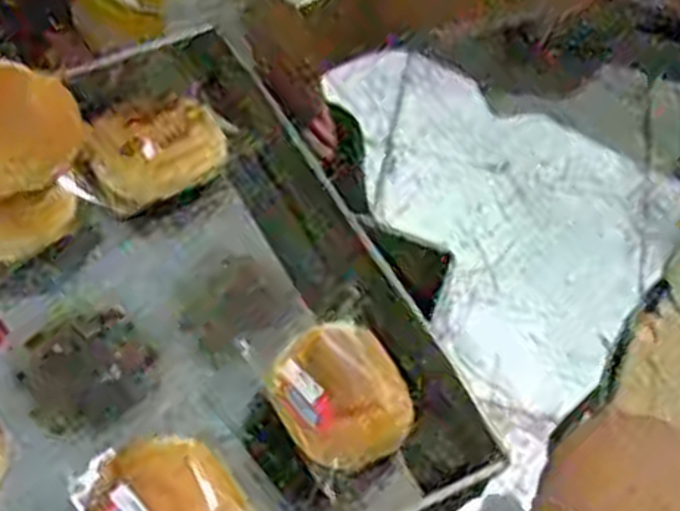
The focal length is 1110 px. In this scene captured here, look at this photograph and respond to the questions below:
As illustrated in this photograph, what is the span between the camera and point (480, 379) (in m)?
1.162

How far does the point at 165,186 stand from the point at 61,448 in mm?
217

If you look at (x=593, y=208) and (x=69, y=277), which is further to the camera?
(x=593, y=208)

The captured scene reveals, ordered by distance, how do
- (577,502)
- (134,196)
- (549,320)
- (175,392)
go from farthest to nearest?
1. (549,320)
2. (134,196)
3. (175,392)
4. (577,502)

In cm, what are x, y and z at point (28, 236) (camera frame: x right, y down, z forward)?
(-22.3, -1.4, 79.4)

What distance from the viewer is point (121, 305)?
30.90 inches

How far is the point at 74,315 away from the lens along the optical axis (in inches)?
30.62

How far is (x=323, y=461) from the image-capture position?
0.707m

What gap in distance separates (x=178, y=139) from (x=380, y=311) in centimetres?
21.6

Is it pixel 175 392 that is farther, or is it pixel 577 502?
pixel 175 392

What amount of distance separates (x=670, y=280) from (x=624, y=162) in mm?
607

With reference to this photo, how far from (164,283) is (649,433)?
37.1cm

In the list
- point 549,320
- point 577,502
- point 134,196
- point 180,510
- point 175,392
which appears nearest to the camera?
point 577,502

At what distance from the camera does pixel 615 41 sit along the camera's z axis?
1424 millimetres

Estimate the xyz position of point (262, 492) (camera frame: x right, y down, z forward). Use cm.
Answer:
(-5.0, 15.2, 71.1)

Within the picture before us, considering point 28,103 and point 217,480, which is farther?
point 28,103

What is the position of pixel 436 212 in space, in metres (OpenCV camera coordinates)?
(0.111, -0.049, 1.284)

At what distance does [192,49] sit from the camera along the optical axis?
846mm

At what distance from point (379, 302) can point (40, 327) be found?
0.236 metres

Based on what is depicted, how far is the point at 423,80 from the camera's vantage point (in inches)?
54.32

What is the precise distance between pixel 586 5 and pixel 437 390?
837 mm

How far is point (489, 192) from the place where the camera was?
1316mm

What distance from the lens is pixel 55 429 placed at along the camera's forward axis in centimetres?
72.7
